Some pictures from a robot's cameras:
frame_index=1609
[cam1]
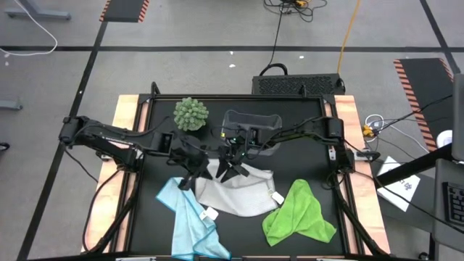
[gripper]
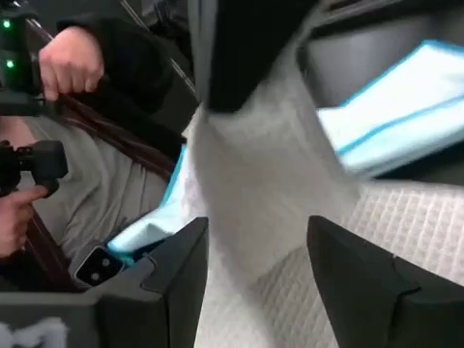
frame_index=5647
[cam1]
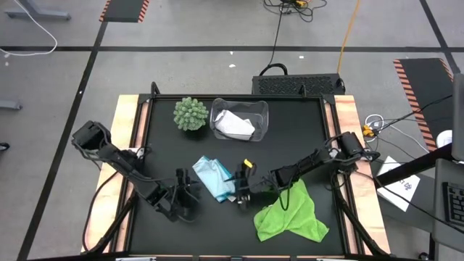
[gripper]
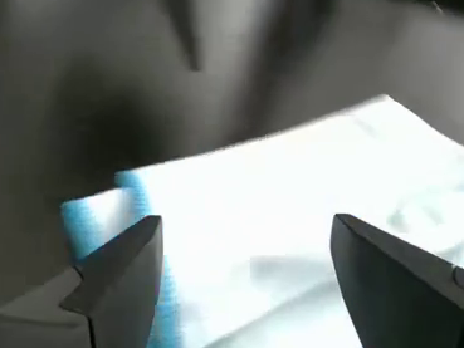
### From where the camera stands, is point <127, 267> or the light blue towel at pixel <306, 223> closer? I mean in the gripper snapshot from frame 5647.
Point <127, 267> sits closer.

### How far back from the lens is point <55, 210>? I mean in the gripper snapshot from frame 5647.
It's 0.166 m away.

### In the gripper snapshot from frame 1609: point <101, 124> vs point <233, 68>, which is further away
I think point <101, 124>.

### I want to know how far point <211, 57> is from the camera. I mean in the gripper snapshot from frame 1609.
Depth: 0.091 m.

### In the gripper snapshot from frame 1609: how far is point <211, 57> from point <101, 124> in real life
Best guess: 0.833 m.

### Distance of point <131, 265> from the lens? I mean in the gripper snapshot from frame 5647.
Close to 0.075 m.

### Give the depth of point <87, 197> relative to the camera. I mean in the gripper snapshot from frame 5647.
Roughly 0.170 m.

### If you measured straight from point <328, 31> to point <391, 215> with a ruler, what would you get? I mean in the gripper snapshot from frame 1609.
They're about 0.337 m apart.

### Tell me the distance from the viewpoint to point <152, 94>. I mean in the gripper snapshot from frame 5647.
0.226 m or so.

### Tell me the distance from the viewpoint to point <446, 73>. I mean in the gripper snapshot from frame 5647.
Its depth is about 0.334 m.

